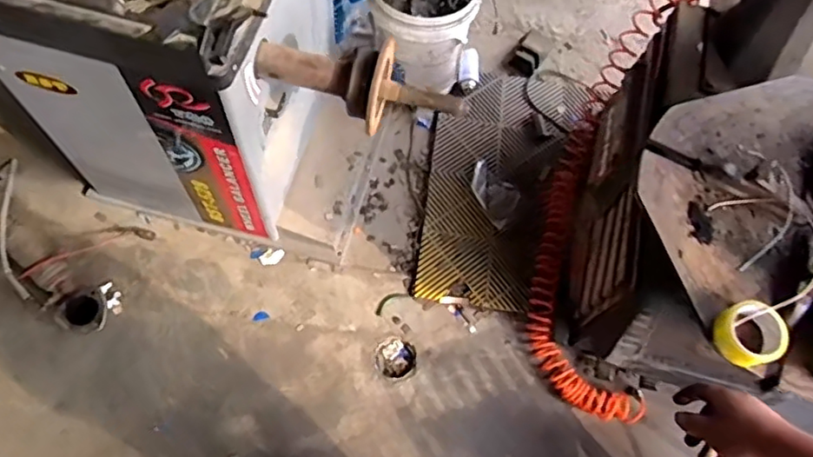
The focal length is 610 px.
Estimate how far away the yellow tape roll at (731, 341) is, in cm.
89.9
